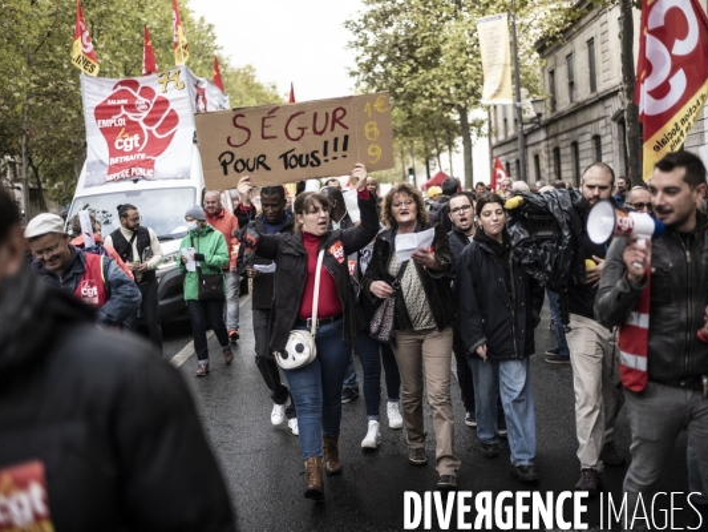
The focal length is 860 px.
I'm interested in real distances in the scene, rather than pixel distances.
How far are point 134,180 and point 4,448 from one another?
40.6 feet

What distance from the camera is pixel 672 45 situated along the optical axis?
6.23m

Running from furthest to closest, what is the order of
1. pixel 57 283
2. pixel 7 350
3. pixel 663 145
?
pixel 663 145, pixel 57 283, pixel 7 350

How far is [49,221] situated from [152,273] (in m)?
3.84

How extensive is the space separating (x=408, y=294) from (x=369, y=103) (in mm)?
1426

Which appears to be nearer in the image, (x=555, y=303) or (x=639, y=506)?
(x=639, y=506)

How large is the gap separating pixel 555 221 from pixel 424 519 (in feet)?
6.29

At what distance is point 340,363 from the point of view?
549 centimetres

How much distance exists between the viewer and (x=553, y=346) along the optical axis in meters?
9.93

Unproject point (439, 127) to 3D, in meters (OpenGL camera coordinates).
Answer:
(4.28, 6.98, -43.52)

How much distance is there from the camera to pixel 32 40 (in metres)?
23.7

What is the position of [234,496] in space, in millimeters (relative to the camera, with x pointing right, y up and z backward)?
(-735, -1417, -5314)

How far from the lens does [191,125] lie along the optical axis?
13.7 m

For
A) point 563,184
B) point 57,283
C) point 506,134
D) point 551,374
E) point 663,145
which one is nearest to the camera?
point 57,283

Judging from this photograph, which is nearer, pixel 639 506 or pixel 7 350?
pixel 7 350

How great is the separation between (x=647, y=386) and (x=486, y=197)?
2.44m

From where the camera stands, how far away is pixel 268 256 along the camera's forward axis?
18.0 ft

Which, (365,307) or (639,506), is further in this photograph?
(365,307)

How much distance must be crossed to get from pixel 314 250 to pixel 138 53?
2868 cm

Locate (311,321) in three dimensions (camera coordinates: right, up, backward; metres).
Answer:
(-0.26, -0.34, -5.37)

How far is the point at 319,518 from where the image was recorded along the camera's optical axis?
4.92 metres

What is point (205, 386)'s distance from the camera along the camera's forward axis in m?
8.80

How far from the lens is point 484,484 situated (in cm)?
535
